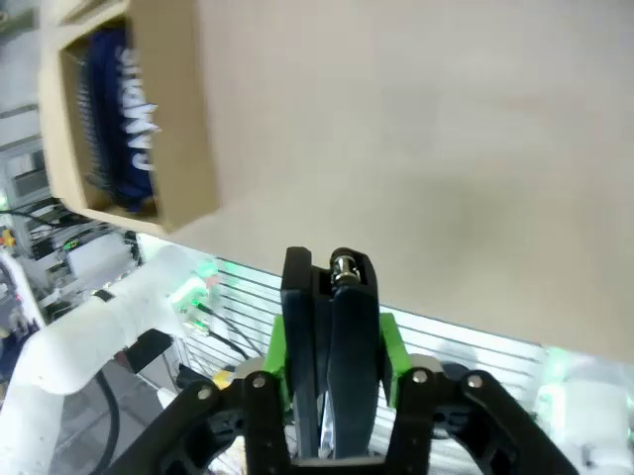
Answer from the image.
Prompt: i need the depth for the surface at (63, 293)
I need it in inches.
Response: Approximately 68.9 inches.

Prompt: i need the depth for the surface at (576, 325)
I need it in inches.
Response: Approximately 10.3 inches.

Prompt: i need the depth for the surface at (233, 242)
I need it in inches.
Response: Approximately 16.4 inches.

